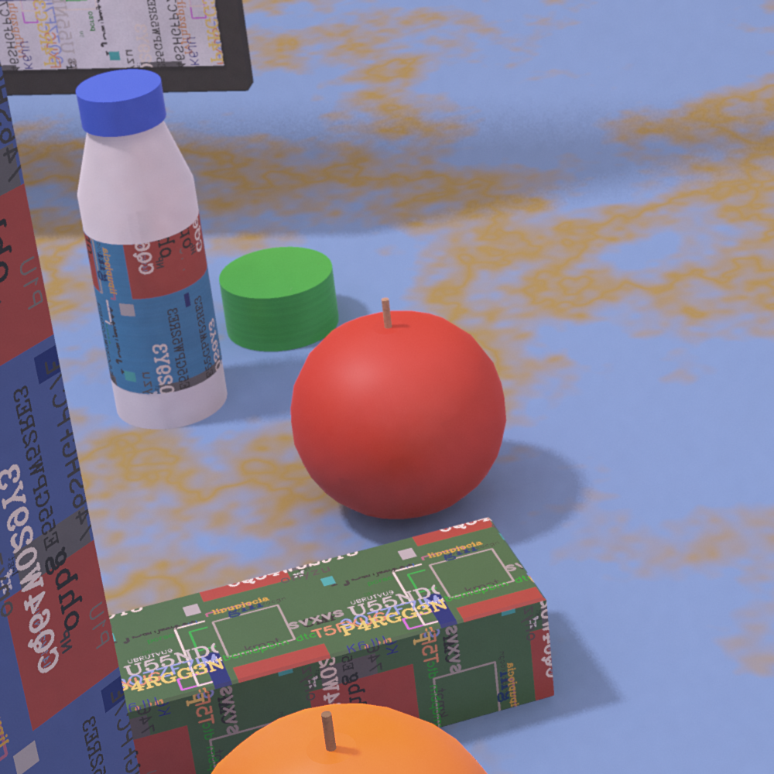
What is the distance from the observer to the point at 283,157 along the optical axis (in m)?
1.055

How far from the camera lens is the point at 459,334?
0.758 meters

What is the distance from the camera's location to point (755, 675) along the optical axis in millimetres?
681

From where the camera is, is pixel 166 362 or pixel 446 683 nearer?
pixel 446 683

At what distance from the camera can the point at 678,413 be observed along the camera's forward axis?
81.8 centimetres

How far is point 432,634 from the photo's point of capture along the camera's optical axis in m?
0.657

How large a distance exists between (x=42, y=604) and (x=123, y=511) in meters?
0.345

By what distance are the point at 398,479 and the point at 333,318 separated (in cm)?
16.9

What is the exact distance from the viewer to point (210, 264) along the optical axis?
964mm

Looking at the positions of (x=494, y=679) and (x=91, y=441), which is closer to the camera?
(x=494, y=679)

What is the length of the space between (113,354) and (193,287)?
0.133 feet

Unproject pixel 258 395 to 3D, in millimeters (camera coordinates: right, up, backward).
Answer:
(-48, -3, -861)

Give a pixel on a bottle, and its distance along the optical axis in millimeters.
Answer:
(147,255), 811 millimeters

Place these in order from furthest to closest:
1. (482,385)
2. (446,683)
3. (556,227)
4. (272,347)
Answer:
(556,227) > (272,347) > (482,385) > (446,683)

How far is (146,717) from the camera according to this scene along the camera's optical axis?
0.640m

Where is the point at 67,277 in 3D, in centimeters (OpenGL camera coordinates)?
(-13.5, 4.6, -96.7)

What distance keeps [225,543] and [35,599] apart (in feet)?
1.055

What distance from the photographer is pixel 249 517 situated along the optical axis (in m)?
0.787
